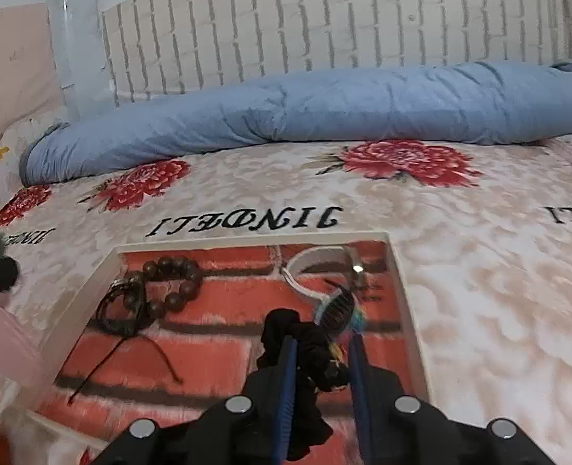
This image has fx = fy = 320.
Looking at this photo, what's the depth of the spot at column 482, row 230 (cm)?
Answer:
32.9 centimeters.
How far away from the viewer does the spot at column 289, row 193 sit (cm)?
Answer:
48.1 centimeters.
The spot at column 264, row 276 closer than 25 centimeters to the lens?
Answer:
No.
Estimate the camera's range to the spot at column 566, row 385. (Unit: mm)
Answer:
148 millimeters.
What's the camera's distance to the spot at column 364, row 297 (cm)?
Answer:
27.9 centimeters.
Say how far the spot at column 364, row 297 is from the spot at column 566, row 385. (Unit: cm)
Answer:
19.5 centimeters.
